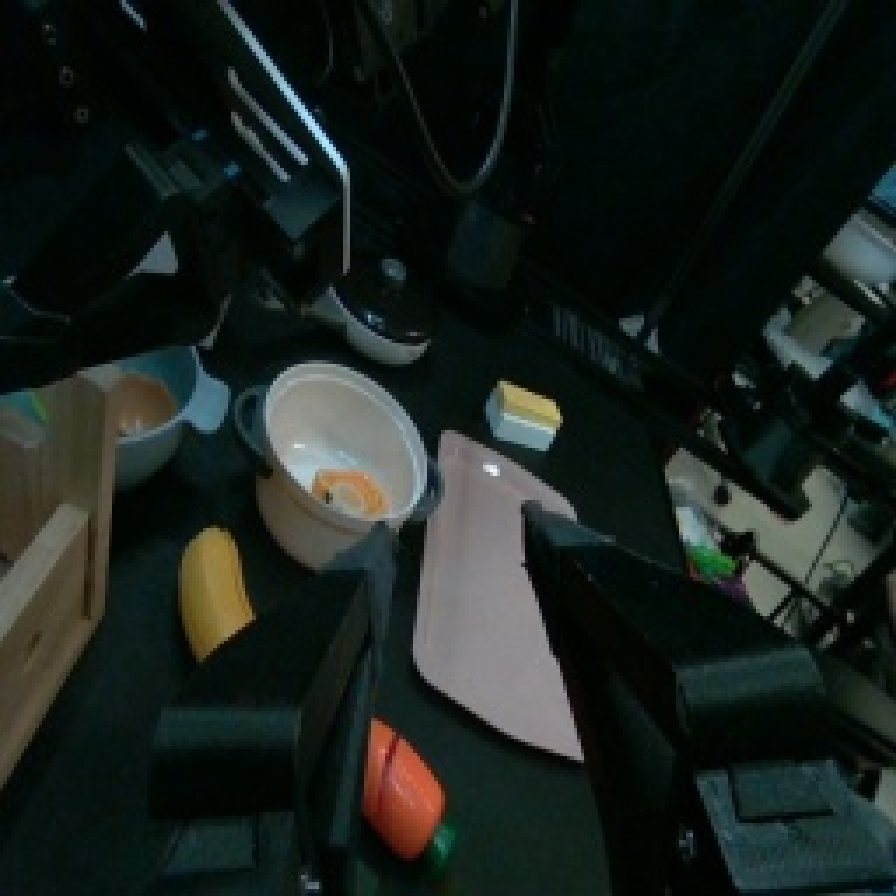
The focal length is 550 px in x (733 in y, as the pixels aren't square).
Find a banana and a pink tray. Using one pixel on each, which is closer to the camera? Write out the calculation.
Banana: pixel (215, 603), depth ≈ 28.0 cm
Pink tray: pixel (481, 638), depth ≈ 38.6 cm
Depths: 28.0 < 38.6
Answer: banana
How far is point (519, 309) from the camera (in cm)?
71.1
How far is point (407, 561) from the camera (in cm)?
39.5
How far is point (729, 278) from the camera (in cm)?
82.0
